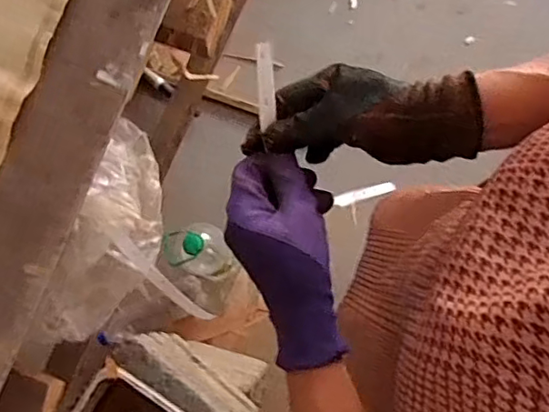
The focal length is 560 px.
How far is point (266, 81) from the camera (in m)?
0.367
